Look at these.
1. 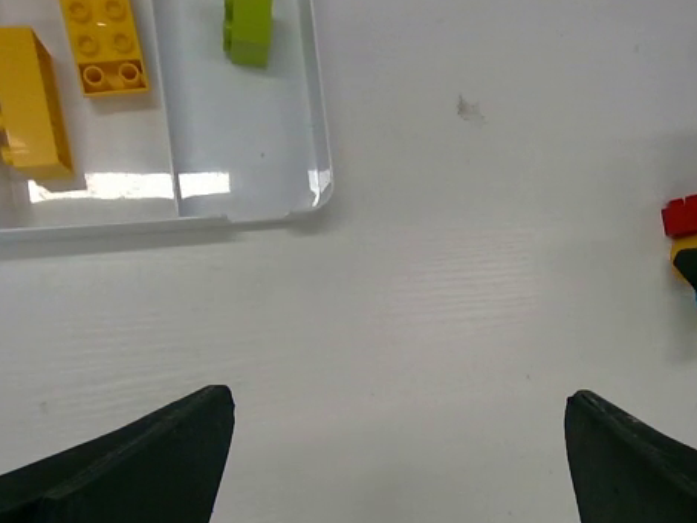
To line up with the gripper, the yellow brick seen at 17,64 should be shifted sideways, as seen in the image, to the right.
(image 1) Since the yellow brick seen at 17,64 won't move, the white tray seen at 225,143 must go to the left in the image to meet it.
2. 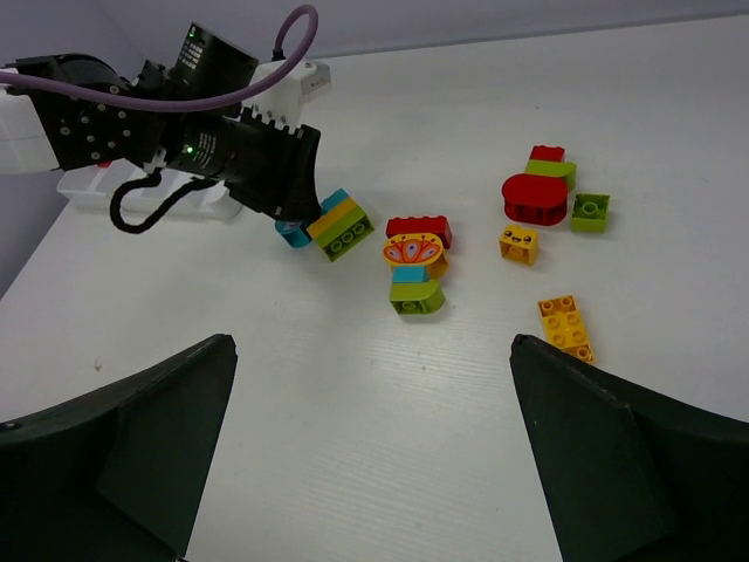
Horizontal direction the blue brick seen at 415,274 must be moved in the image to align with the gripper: left.
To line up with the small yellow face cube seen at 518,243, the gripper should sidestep right.
